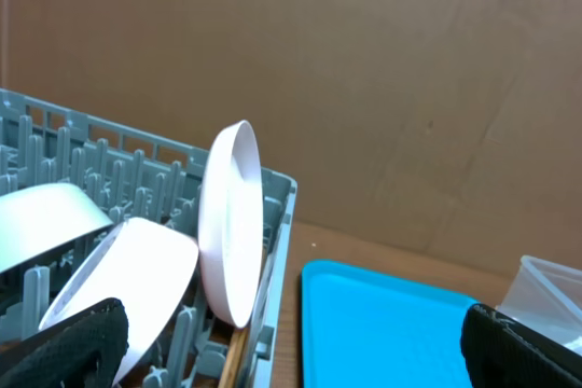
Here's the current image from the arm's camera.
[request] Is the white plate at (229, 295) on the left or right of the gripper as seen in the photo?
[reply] I'd say left.
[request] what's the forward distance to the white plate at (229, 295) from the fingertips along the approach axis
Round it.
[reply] Still 12 centimeters.
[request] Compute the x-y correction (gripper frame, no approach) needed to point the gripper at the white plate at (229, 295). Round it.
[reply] Move 5 centimeters left and 10 centimeters down.
